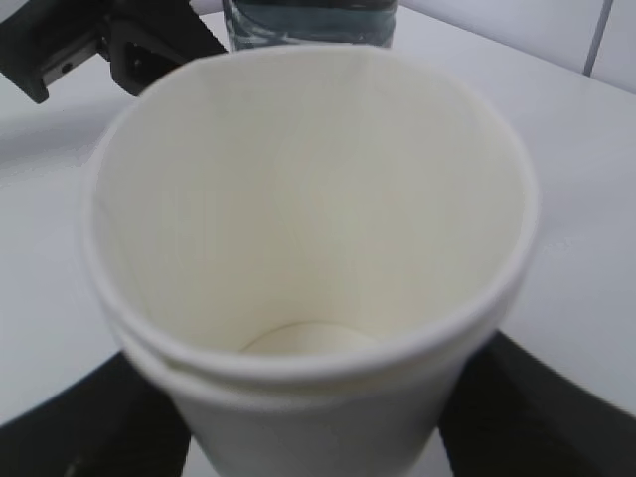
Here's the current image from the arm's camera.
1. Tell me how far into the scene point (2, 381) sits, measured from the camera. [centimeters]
I'd say 22.9cm.
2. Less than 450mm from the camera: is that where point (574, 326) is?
yes
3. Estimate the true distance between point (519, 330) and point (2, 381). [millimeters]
247mm or so.
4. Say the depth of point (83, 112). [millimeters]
Estimated at 453mm.
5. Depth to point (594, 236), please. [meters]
About 0.291m.
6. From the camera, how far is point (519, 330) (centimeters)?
The depth is 24.0cm.
